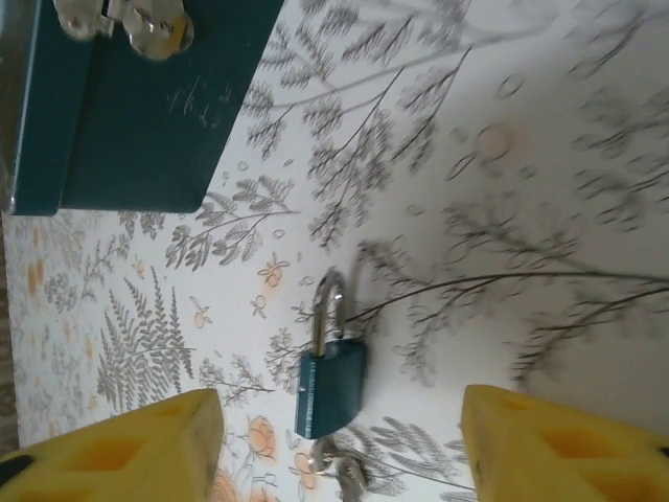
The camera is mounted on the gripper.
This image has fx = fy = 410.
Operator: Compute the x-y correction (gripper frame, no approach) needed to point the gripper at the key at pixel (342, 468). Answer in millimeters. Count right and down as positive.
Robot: [1, 54]
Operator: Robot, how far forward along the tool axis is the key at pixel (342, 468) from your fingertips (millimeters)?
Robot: 25
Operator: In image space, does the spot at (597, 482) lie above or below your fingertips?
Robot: below
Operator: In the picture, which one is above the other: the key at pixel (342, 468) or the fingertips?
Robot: the fingertips
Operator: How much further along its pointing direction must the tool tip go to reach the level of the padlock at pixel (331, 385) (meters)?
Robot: 0.023
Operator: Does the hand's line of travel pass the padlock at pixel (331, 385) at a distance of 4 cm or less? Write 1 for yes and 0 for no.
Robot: 1
